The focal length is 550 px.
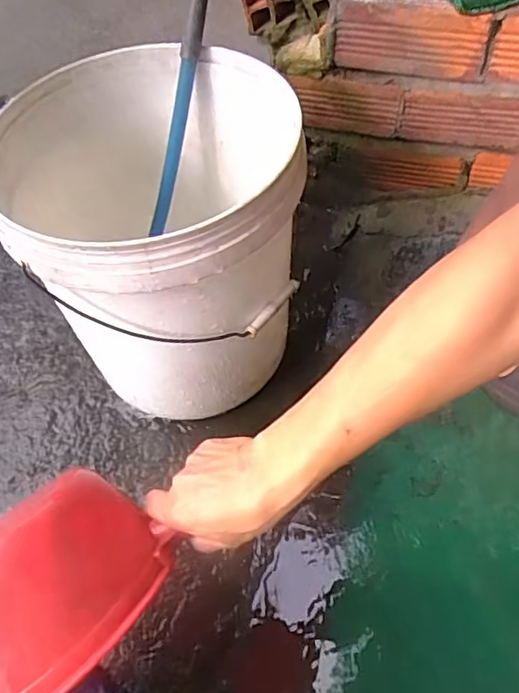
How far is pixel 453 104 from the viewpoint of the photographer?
27.82 inches

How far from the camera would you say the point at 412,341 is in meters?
0.32

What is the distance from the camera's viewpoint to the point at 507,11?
2.008ft

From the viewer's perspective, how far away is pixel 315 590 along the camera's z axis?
0.56 m

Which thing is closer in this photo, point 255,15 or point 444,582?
point 444,582

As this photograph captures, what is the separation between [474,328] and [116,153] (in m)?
0.48

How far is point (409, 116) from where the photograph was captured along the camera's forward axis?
73.7cm

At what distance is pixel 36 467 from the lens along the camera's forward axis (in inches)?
27.09

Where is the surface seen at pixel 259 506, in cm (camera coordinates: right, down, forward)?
(-0.1, 10.5, 37.1)

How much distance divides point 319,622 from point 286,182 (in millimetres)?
413

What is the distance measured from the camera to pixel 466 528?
562mm

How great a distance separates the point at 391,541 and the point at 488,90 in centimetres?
54.2

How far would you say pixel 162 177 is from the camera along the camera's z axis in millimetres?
686

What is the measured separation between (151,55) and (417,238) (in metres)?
0.43

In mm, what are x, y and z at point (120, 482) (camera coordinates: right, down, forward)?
(-169, 164, 673)

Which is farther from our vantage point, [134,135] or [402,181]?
[402,181]

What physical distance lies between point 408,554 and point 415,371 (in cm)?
30.6

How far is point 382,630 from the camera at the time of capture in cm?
53.0

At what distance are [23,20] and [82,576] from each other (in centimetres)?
134.9

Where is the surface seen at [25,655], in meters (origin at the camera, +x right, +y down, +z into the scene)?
(-0.140, 0.184, 0.332)

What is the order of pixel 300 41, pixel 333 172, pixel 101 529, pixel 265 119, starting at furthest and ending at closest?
pixel 333 172, pixel 300 41, pixel 265 119, pixel 101 529

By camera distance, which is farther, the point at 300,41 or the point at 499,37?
the point at 300,41

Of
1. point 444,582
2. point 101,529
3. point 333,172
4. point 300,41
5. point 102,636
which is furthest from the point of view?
point 333,172
